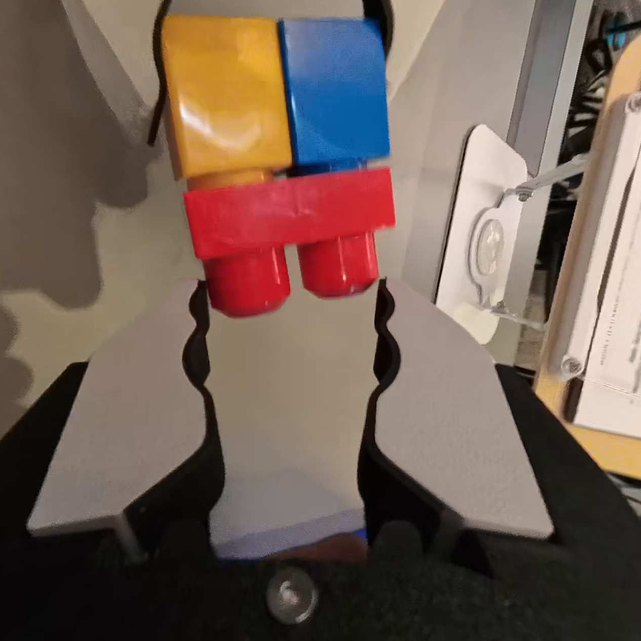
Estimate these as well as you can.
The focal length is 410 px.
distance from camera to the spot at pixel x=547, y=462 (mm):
73
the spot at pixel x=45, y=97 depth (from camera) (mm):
157
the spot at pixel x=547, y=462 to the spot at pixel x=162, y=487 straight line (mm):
64
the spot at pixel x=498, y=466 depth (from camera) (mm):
72
